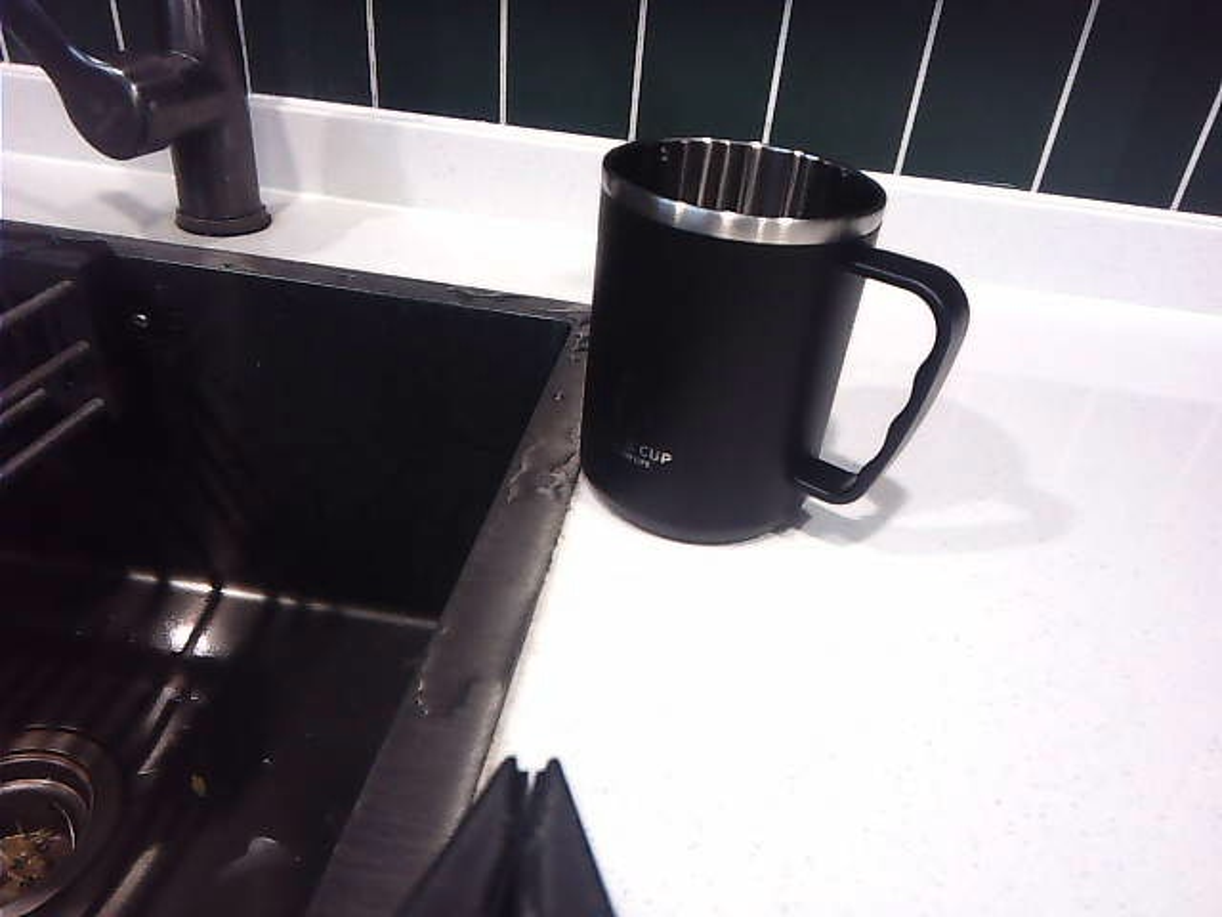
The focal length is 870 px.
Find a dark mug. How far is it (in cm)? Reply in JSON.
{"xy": [736, 247], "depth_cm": 22.9}
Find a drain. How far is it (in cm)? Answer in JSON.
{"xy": [58, 778], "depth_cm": 42.3}
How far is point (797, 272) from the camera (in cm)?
23.4
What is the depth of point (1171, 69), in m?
0.456
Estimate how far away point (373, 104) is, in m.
0.520
